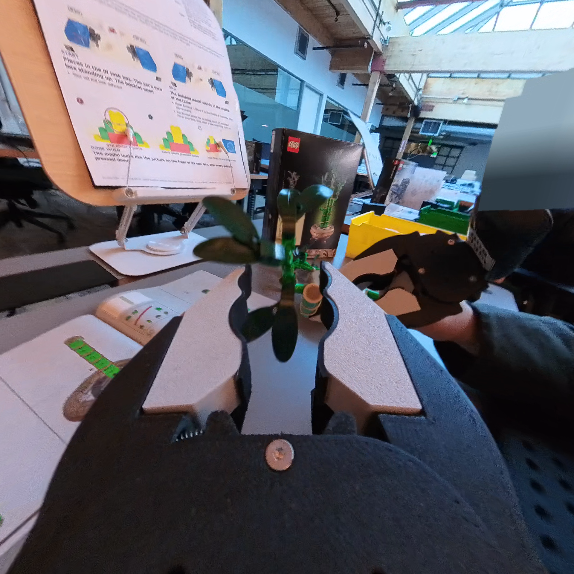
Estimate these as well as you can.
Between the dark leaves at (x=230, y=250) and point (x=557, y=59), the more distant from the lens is point (x=557, y=59).
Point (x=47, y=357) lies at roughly 24.8 cm from the camera.
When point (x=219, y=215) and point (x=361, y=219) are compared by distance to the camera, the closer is point (x=219, y=215).
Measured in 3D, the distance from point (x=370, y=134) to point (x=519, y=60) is 485.9 cm.
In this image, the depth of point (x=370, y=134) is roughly 143.6 cm.
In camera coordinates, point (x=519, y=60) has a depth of 385.3 cm.
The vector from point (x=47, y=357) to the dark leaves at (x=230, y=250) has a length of 26.5 cm.
